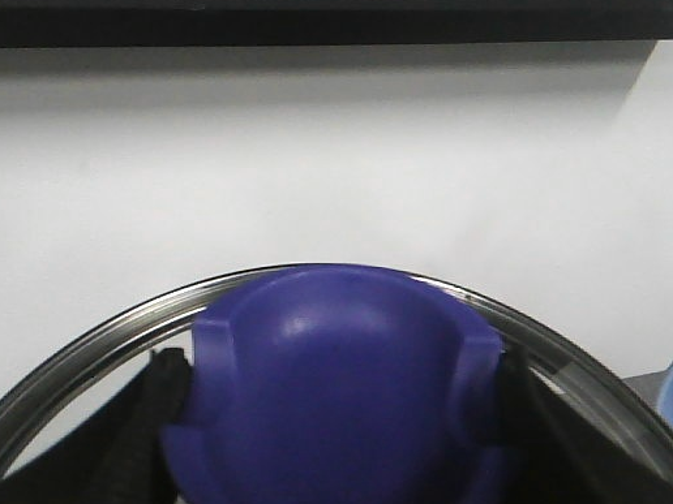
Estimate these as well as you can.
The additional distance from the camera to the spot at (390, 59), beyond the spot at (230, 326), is 0.264 m.
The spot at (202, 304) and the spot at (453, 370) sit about 0.087 m from each other.
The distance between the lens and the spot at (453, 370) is 0.117 m.
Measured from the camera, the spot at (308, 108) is 0.379 m away.
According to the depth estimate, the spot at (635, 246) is 0.501 m from the camera.
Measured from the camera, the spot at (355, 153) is 0.400 m away.
